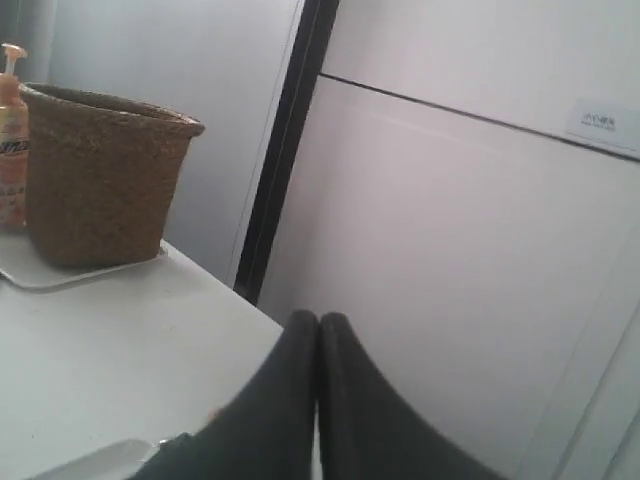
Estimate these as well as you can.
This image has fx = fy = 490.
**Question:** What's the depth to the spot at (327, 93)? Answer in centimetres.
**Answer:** The spot at (327, 93) sits about 110.5 cm away.

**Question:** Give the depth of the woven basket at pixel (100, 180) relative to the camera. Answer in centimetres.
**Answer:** The woven basket at pixel (100, 180) sits about 64.4 cm away.

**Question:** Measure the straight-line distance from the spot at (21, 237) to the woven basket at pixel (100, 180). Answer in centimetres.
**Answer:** Around 21.3 cm, point to point.

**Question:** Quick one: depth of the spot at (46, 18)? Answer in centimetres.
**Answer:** 157.1 cm, roughly.

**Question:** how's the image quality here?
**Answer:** it's a bit soft and hazy, with pale, washed-out colours.

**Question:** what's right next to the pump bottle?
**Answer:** a brown basket or pot

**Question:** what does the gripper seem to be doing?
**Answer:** maybe reaching toward something on the white surface, but it's unclear

